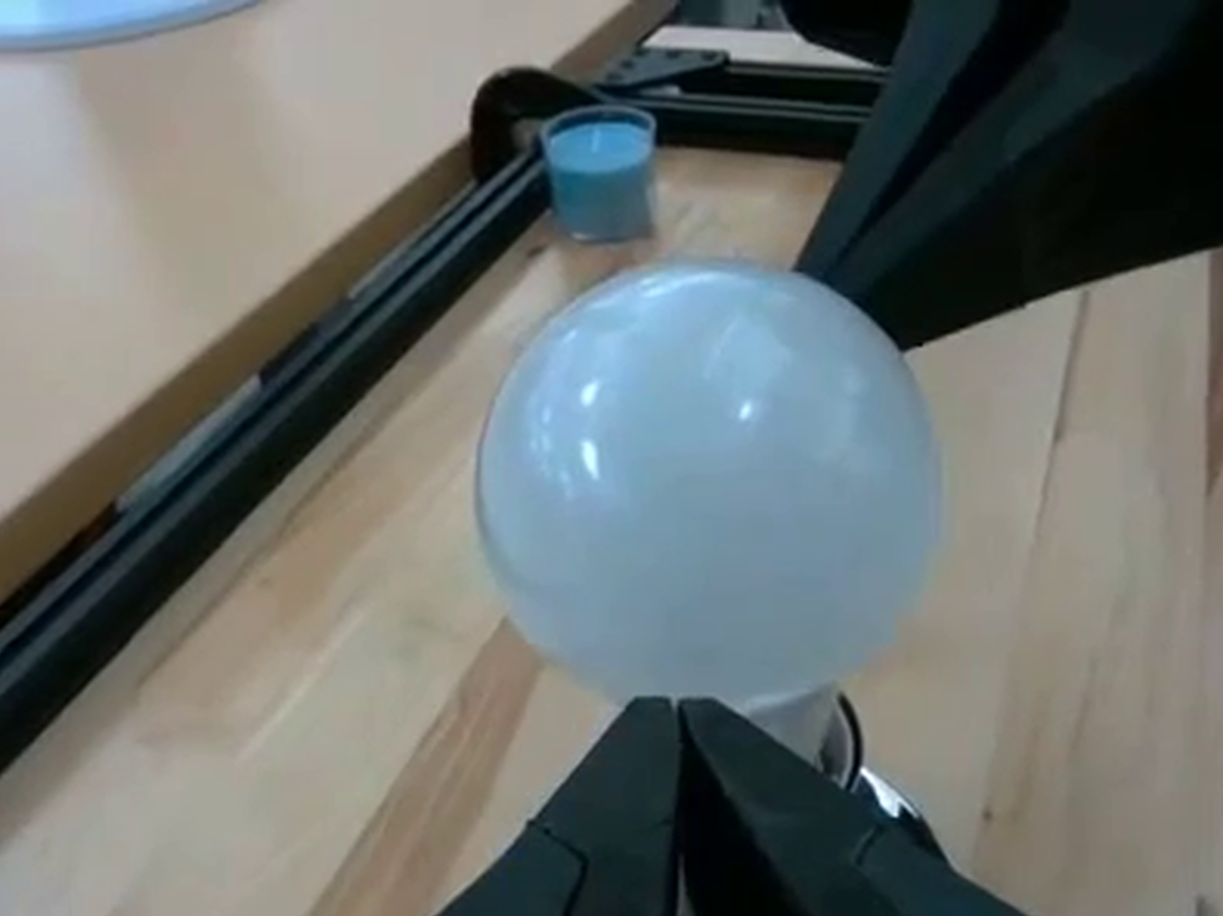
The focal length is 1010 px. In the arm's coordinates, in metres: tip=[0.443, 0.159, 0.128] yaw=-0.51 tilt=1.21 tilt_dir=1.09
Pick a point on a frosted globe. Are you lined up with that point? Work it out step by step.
Frosted globe: at (710, 462)
Where the gripper would land if lowered straight down: below the picture
Offset right in the picture: about 0.006 m
Offset up in the picture: about 0.022 m
Picture right, in the arm's axes = (cos(yaw), sin(yaw)) = (cos(-0.51), sin(-0.51)) = (0.873, -0.488)
Picture up, in the arm's axes = (-sin(yaw), cos(yaw)) = (0.488, 0.873)
Move = offset right * picture right + offset up * picture up = 0.006 * (0.873, -0.488) + 0.022 * (0.488, 0.873) = (0.016, 0.016) m
New position = tip + move = (0.443, 0.159) + (0.016, 0.016) = (0.459, 0.175) m
Distance to move = sqrt(0.016^2 + 0.016^2) = 0.023 m
Lined up (within 0.02 m)? 0.023 >= 0.02, so no
